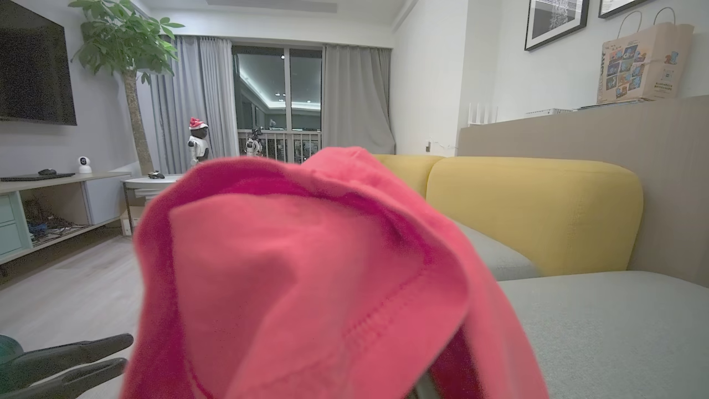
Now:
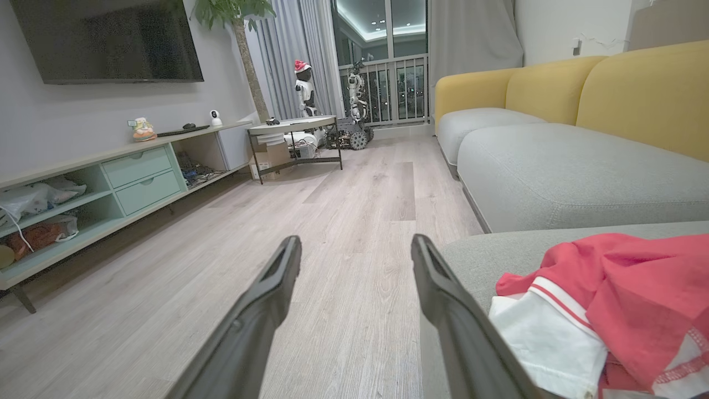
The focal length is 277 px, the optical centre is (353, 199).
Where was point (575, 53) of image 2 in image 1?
[427, 150]
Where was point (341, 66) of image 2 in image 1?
[240, 130]
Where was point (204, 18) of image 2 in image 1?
[89, 62]
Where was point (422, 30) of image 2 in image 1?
[319, 109]
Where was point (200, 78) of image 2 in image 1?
[72, 122]
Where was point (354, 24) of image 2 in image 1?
[259, 92]
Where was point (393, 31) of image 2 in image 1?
[292, 106]
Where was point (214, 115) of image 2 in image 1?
[83, 162]
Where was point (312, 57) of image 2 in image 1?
[210, 117]
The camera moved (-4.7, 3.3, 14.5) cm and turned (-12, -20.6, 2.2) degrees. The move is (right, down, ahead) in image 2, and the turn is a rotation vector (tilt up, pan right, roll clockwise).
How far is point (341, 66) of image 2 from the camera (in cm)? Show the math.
In image 1: (240, 130)
Lens distortion: small
Corrected for the turn = (240, 130) rotated by (12, 20.6, -2.2) degrees = (338, 75)
Disparity in y = 75 - 66 = 9 px, too small to triangulate
Estimated depth: about 377.3 cm
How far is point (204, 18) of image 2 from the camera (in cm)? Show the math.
In image 1: (89, 62)
Lens distortion: too large to triangulate
Estimated depth: about 242.4 cm
